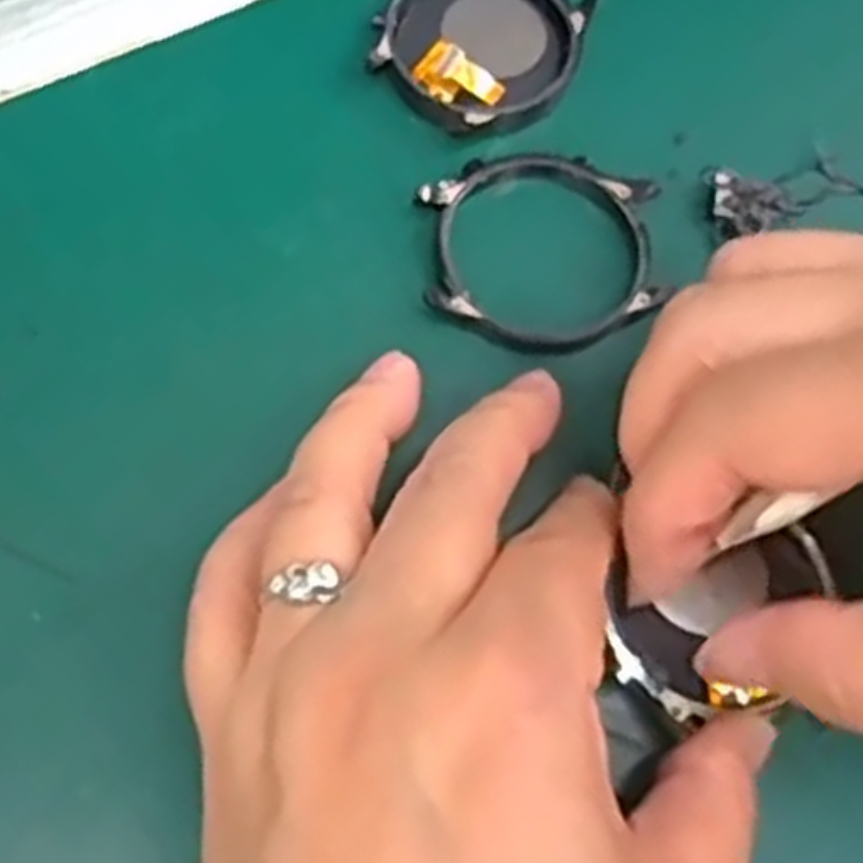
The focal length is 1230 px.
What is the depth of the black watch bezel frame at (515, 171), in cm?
27.0
